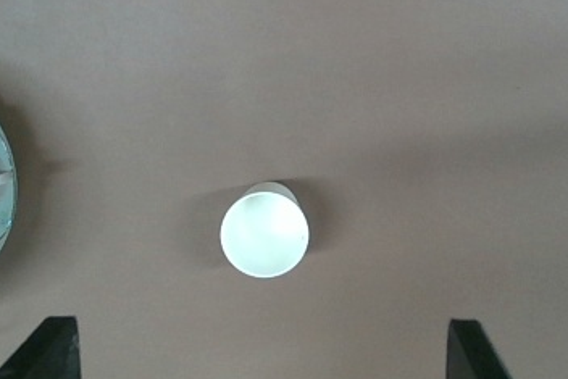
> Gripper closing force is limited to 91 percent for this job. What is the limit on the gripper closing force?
91 percent
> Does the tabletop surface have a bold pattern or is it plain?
It is a plain grey-brown surface with no bold pattern, only soft shadows.
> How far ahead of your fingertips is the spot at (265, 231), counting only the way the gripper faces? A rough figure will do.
~37 cm
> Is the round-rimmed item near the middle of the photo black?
No, it is white.
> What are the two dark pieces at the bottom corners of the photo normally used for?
Gripping and picking up objects
